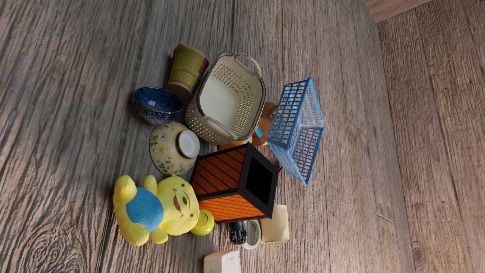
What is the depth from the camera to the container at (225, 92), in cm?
94.1
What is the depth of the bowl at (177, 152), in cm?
85.2
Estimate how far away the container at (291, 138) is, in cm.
117.7
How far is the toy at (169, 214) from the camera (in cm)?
74.9
